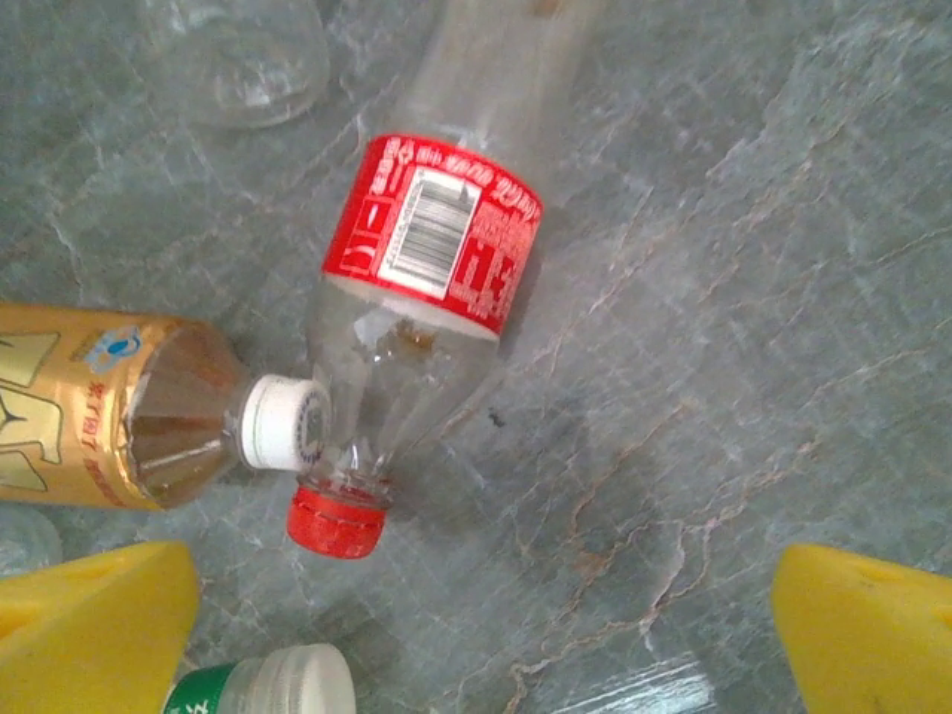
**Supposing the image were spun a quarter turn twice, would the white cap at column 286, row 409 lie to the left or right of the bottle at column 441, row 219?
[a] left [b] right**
b

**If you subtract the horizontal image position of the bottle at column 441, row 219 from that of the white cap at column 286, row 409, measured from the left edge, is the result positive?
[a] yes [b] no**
b

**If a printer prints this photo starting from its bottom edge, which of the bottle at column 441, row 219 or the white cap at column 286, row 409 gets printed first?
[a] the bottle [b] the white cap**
b

